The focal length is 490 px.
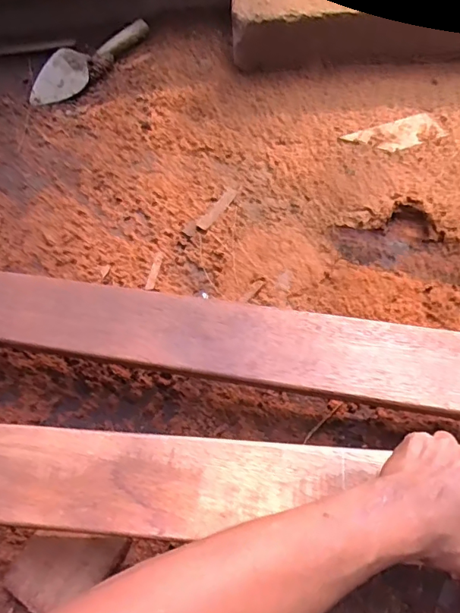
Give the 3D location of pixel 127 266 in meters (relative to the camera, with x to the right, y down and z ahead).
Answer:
(-0.142, -0.055, 0.674)

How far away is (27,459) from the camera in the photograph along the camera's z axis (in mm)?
453

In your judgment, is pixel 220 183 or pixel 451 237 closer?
pixel 451 237

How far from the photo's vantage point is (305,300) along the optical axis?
0.620 metres

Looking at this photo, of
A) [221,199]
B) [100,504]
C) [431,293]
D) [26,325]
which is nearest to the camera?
[100,504]

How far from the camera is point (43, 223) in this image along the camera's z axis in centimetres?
73.5

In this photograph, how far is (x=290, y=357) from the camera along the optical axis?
1.632ft

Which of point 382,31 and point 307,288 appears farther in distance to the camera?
point 382,31

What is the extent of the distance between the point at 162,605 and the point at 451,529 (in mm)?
217

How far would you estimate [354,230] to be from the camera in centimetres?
67.0

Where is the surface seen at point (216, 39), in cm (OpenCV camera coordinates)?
(-2.4, -48.7, 89.1)

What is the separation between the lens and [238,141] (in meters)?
0.772

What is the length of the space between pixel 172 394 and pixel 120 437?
0.427 feet

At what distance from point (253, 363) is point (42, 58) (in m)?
0.734

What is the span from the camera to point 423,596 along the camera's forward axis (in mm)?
452

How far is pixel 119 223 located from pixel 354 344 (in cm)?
39.6

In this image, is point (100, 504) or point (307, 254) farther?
point (307, 254)

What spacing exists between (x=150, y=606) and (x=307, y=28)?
81.6 centimetres

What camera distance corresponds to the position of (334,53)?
2.670 feet

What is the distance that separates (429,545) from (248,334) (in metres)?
0.251

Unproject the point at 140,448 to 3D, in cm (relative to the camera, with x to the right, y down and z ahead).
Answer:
(-8.3, 13.1, 45.0)

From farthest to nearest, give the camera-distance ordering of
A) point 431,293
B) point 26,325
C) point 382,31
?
point 382,31, point 431,293, point 26,325

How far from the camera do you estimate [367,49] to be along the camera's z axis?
82.0cm
